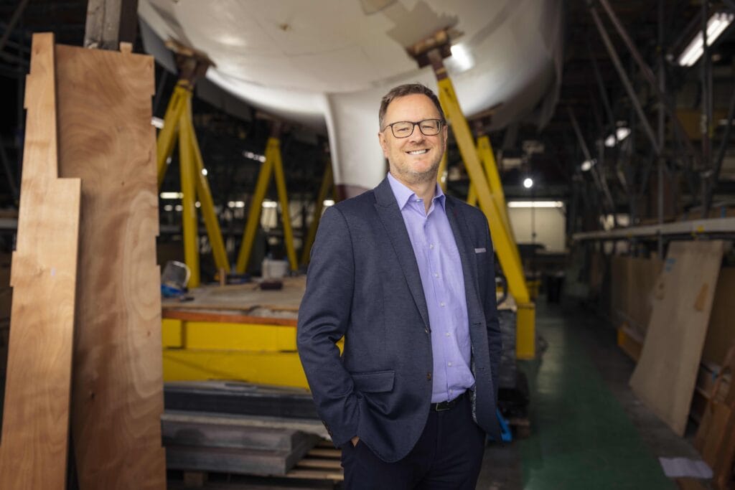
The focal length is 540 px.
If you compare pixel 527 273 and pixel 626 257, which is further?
pixel 527 273

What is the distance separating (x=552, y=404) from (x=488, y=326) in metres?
3.32

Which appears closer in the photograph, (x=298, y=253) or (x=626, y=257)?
(x=626, y=257)

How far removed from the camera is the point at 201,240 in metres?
15.7

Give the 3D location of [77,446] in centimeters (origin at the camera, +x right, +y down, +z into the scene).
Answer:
(-126, 87, 236)

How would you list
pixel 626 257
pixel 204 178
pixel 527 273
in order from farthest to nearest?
pixel 527 273 → pixel 626 257 → pixel 204 178

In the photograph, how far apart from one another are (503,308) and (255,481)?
220 cm

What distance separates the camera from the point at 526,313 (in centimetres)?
506

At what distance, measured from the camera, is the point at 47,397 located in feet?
7.06

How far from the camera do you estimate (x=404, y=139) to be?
166 cm

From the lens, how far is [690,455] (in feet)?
12.2

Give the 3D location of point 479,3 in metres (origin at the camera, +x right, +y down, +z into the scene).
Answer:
(0.88, -1.88, 4.25)

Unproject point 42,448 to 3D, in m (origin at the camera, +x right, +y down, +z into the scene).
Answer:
(-1.26, 0.79, 2.12)

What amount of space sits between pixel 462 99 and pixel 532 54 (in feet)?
2.75

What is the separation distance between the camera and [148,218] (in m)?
2.54

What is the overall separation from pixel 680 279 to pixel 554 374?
5.44 feet

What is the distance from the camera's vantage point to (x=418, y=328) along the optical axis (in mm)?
1601

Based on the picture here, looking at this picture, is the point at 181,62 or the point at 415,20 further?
the point at 181,62

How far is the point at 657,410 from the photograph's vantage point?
4.61 meters

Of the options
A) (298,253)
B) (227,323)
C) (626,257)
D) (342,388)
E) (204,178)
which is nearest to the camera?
(342,388)

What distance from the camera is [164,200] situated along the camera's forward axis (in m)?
21.5

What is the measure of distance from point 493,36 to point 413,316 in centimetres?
389

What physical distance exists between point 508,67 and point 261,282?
338cm
